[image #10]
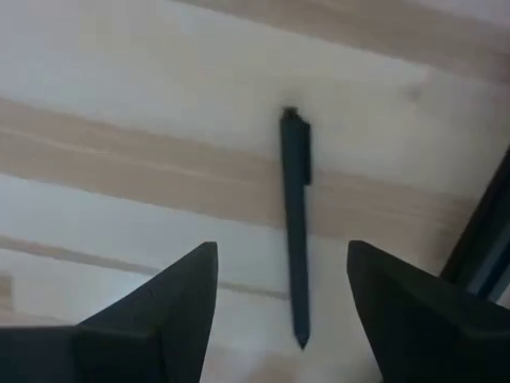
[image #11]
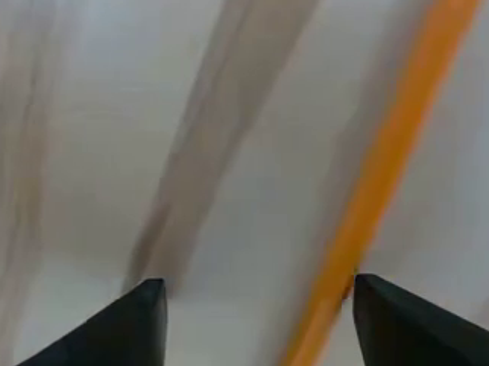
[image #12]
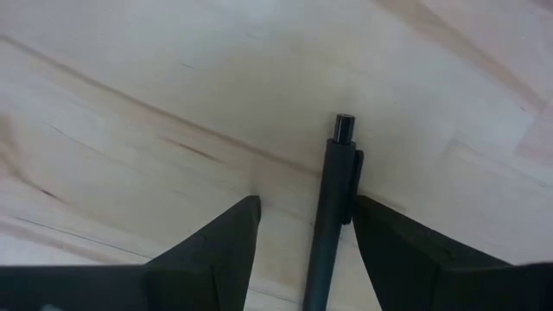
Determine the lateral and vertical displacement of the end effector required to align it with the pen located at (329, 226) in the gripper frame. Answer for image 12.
8 mm right, 2 mm down

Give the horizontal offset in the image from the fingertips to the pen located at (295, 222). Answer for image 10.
12 mm right

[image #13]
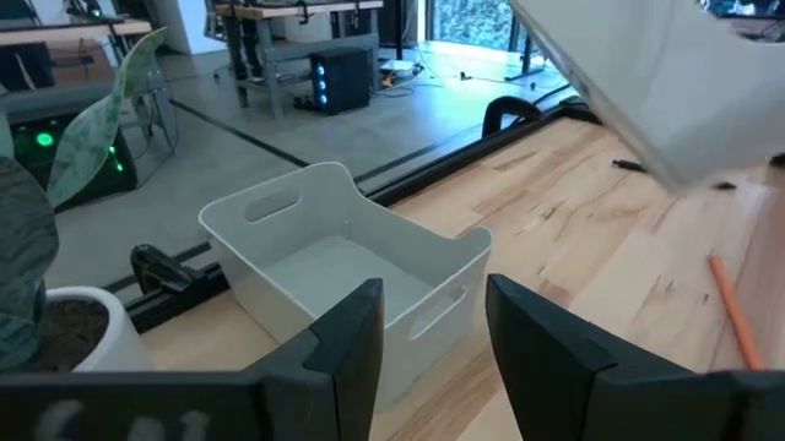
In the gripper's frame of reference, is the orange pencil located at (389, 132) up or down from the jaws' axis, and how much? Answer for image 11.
36 mm up

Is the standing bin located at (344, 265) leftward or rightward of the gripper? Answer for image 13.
left

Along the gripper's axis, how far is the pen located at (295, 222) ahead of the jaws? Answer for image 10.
59 mm

